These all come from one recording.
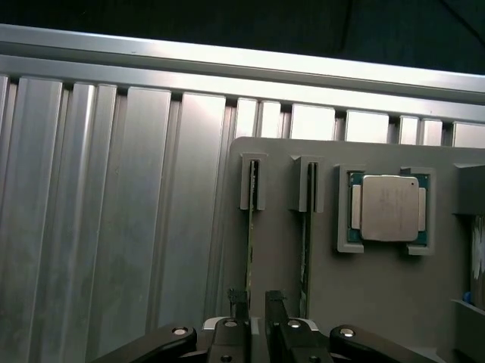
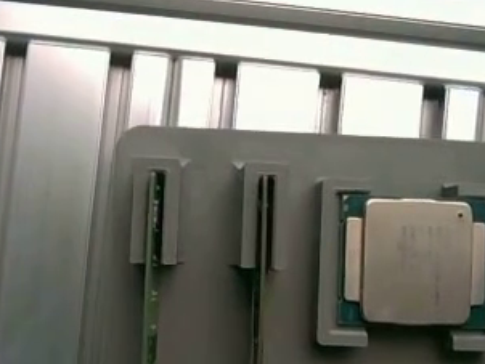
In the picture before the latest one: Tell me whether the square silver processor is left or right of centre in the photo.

right

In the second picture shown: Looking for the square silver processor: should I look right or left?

right

